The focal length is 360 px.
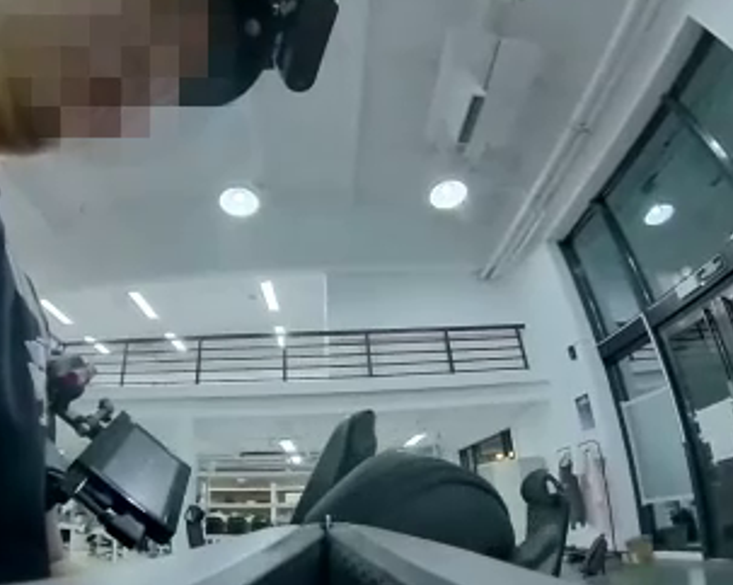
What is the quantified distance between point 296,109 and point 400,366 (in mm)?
3282

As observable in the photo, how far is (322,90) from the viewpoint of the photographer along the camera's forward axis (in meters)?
3.614

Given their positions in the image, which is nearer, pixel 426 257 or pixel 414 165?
pixel 414 165

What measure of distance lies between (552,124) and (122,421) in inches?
185.02

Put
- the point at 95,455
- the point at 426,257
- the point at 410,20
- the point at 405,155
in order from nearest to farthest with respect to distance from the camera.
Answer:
the point at 95,455 → the point at 410,20 → the point at 405,155 → the point at 426,257

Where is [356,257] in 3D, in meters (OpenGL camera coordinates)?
(-0.140, 0.521, -5.429)

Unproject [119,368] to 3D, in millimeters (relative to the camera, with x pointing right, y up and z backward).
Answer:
(-3506, -1005, -4453)

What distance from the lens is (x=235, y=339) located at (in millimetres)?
4795

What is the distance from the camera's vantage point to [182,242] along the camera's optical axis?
4.684 m

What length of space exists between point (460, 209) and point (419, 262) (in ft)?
3.584

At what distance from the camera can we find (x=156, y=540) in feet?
0.621

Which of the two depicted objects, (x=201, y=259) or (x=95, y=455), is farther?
(x=201, y=259)

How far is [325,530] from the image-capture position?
0.091 metres

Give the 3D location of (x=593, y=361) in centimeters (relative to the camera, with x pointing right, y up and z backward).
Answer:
(263.8, -72.4, -386.3)

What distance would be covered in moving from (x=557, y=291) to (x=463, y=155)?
2019 mm

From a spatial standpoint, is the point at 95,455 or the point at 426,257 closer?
the point at 95,455

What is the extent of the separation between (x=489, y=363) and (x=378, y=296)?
1.822 m

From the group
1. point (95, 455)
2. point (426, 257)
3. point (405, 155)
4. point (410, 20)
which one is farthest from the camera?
point (426, 257)

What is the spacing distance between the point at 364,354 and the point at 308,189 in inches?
87.15

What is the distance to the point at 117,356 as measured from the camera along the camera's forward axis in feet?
14.887

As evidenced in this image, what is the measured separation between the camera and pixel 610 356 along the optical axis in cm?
376.1

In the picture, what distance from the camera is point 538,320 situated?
188.25 inches

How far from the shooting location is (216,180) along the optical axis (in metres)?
4.153
